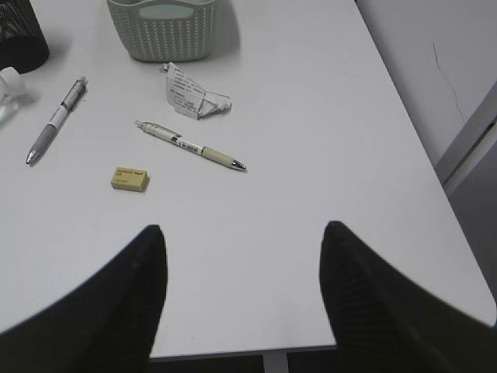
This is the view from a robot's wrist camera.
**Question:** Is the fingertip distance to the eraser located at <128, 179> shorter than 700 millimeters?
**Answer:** yes

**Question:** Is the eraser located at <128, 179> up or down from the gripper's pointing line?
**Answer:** down

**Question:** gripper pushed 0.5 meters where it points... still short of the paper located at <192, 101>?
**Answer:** no

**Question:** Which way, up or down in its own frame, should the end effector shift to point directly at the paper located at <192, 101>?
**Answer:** down

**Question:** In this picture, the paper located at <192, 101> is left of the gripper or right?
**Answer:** left

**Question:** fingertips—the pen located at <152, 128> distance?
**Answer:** 35 centimeters

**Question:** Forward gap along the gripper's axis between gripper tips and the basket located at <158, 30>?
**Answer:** 42 centimeters

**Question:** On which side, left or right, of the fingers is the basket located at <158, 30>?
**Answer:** left

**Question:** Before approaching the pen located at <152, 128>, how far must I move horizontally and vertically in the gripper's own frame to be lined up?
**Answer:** 10 centimeters left / 7 centimeters down

